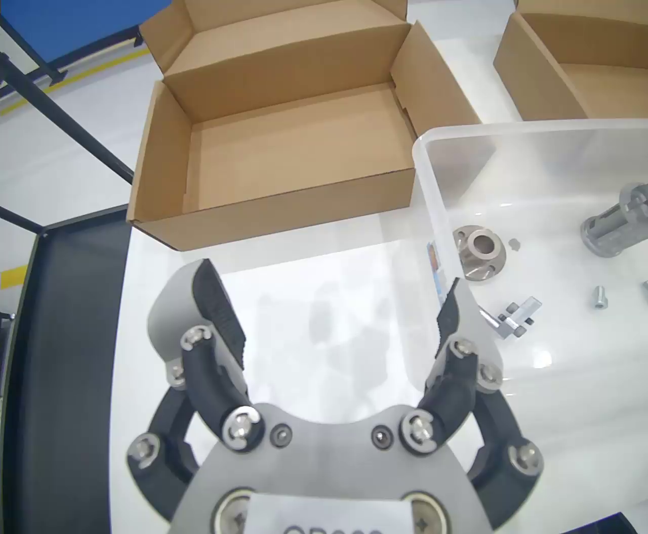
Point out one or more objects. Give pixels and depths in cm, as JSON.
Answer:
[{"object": "tray", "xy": [430, 167], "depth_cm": 16.7}, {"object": "flange", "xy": [478, 249], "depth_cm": 22.8}]

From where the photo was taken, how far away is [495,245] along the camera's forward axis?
21.9cm

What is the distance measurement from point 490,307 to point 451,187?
11.7cm

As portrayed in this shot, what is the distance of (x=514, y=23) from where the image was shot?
0.260 metres

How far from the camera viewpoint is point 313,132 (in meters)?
0.312

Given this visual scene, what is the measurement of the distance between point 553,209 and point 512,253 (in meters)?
0.078

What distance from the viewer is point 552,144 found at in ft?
0.598

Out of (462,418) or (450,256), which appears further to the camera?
(450,256)

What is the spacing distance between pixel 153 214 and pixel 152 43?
0.224 metres

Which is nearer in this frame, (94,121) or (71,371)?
(71,371)

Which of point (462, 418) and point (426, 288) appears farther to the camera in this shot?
point (426, 288)

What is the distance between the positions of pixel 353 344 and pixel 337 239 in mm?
107

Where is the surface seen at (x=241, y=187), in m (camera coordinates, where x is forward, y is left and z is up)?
(0.294, 0.095, 0.098)

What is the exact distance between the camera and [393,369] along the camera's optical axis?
0.697ft

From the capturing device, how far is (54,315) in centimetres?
52.1

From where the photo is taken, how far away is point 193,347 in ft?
0.263

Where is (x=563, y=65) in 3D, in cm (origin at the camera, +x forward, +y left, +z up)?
(31.0, -36.5, 30.2)

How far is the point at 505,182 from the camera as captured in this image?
0.733 feet
